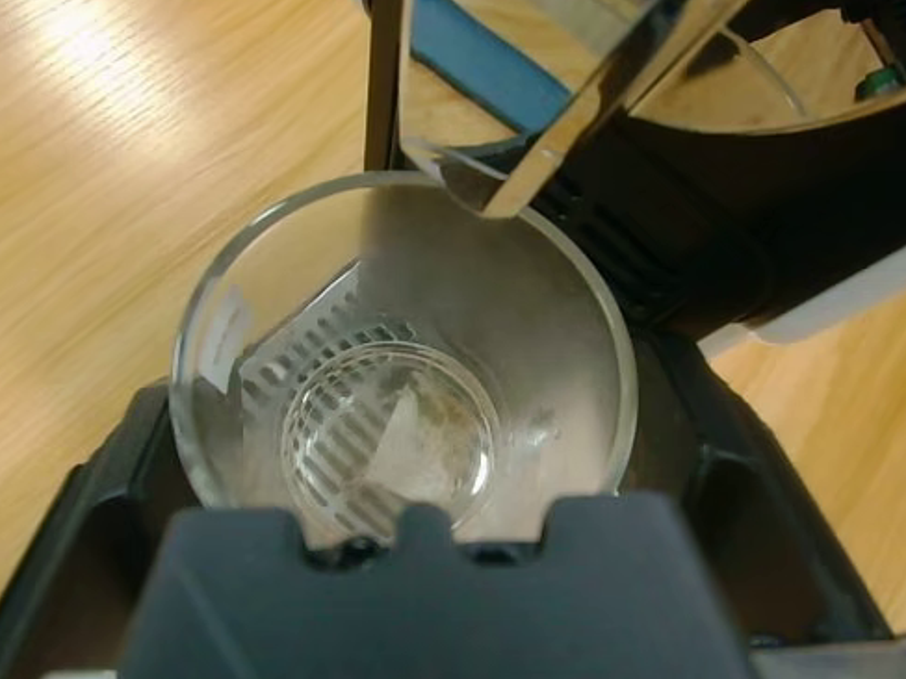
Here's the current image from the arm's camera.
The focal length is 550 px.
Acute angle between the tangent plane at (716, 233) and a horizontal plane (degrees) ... 85 deg
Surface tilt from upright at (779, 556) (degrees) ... 8 deg
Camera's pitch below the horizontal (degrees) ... 65 deg
